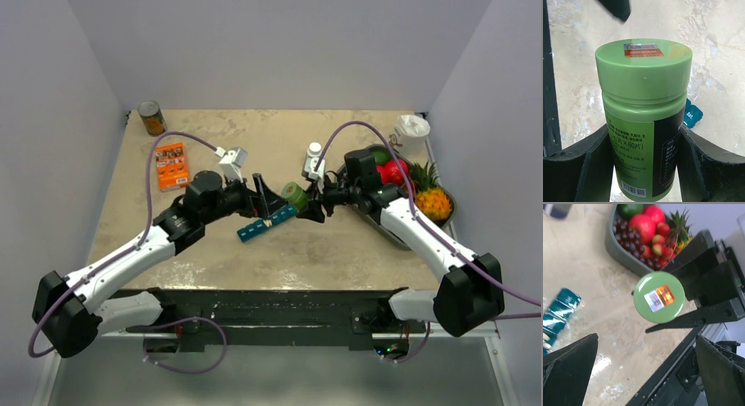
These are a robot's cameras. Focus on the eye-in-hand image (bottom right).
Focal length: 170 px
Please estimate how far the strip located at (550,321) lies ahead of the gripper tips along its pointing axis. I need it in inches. About 3.9 inches
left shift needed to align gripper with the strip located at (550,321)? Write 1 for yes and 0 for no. 1
